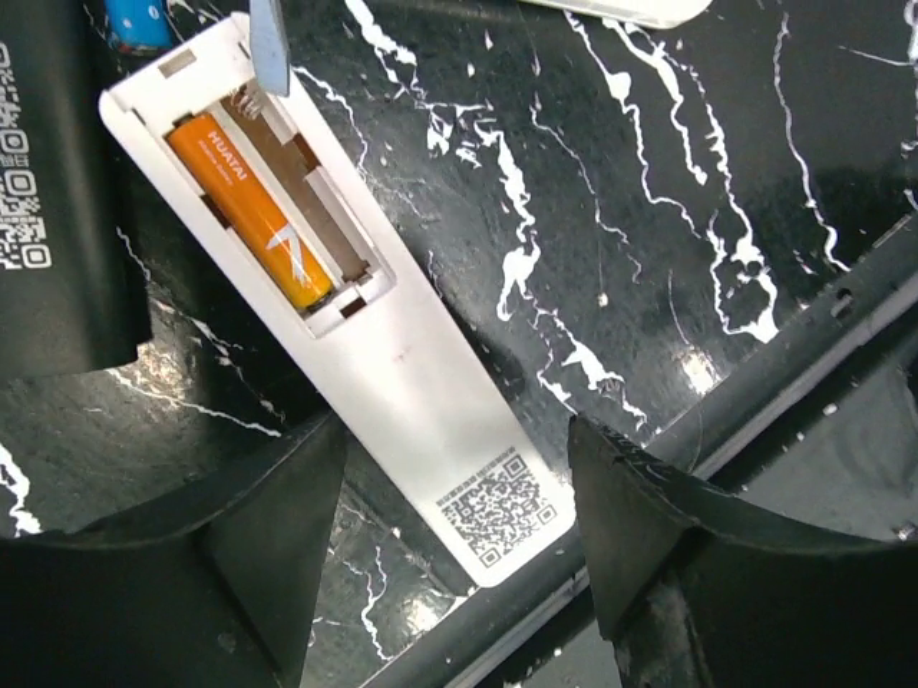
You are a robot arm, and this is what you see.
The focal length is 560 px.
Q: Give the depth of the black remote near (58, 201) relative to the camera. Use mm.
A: 108mm
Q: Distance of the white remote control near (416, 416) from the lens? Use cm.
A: 13.9cm
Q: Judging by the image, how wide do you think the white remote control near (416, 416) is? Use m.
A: 0.035m
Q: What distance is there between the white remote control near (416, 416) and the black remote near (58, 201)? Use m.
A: 0.087m
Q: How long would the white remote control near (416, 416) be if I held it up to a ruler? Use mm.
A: 151mm
